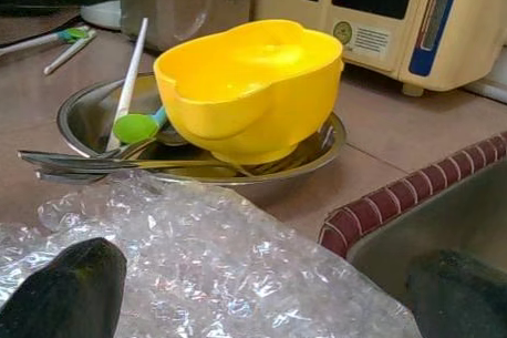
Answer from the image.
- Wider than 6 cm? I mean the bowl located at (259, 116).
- yes
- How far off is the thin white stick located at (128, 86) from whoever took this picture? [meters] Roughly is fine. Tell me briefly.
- The distance from the camera to the thin white stick located at (128, 86) is 0.28 m.
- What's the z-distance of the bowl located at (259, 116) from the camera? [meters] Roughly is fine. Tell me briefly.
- Measured from the camera, the bowl located at (259, 116) is 0.22 m away.
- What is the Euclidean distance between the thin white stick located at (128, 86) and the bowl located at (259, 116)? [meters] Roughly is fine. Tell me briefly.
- Straight-line distance, the thin white stick located at (128, 86) to the bowl located at (259, 116): 0.11 m.
